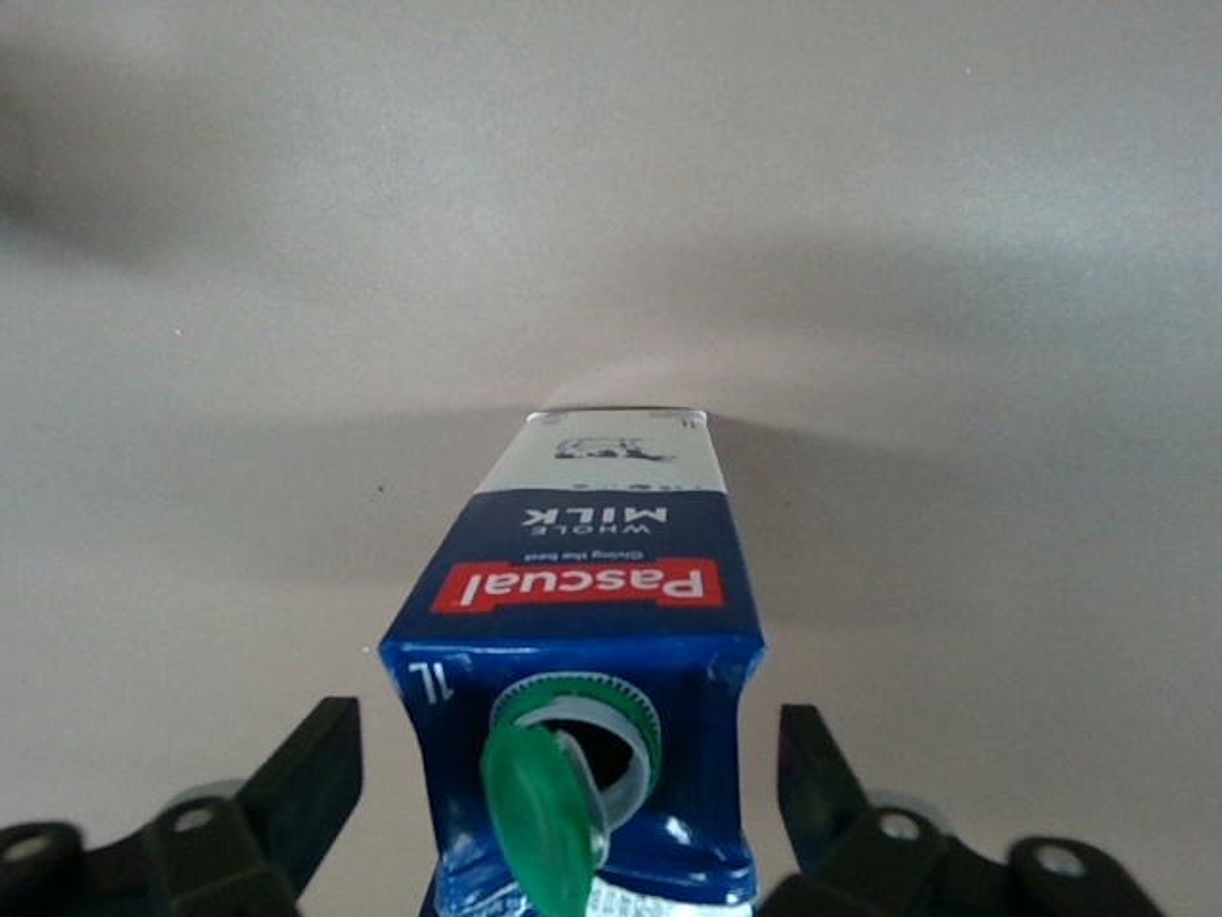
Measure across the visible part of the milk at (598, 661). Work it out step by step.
True span ≈ 6.5 cm
Endpoints: (382, 661), (758, 661)
Apparent span = 758 − 382 = 376 px
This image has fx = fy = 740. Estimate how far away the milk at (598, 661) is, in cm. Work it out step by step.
Distance = focal length × true span / apparent span = 740 × 6.5 / 376 = 12.8 cm
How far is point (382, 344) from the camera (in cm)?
30.1
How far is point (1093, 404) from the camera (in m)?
0.297
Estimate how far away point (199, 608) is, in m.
0.340
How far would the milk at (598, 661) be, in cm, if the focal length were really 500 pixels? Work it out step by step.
Distance = focal length × true span / apparent span = 500 × 6.5 / 376 = 8.6 cm
